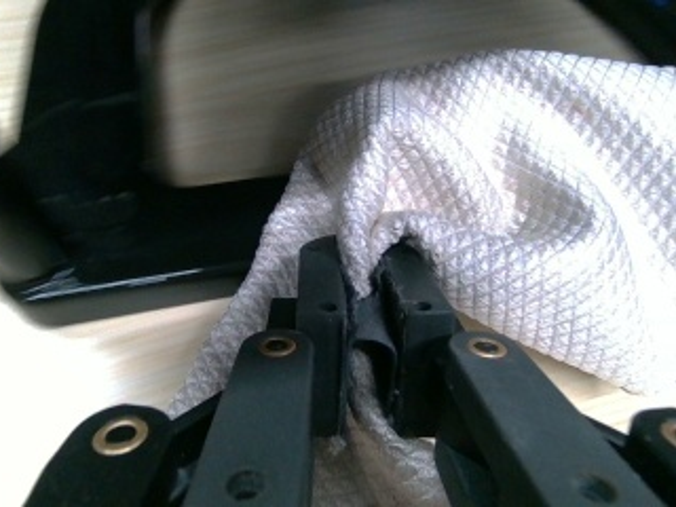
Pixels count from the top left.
Operator: Please tell me the depth of the spot at (421,208) as seen from the camera. Roughly is fine.
Robot: Maybe 10 cm.
Operator: How far off is the spot at (62,68) from whoever took this picture? Roughly is fine.
Robot: The camera is 15 cm from the spot at (62,68).
Operator: The spot at (398,309) and the spot at (322,419): distance? Roughly is fine.
Robot: It's about 2 cm.
